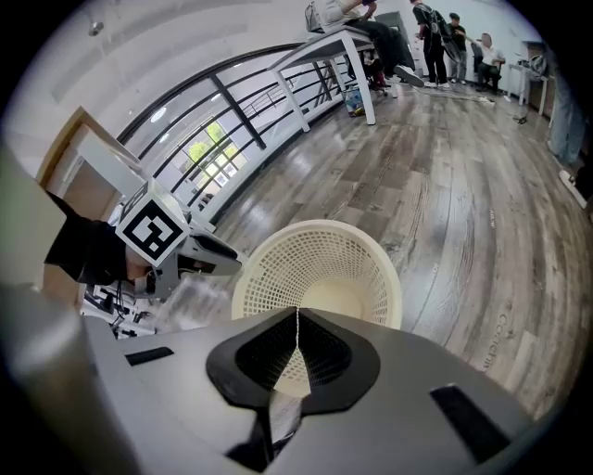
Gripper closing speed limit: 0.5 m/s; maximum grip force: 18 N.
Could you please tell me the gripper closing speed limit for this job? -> The gripper closing speed limit is 0.5 m/s.
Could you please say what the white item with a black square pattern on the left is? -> A cube-like visual marker
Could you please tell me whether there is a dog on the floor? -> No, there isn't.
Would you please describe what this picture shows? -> A fisheye view over a gripper shows a cream perforated basket on a wood-look floor, with a dark railing, a white table and several people in the background.
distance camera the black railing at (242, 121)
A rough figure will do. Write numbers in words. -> Ninety-four centimetres.
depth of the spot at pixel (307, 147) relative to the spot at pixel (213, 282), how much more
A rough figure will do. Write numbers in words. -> Thirty-five centimetres.
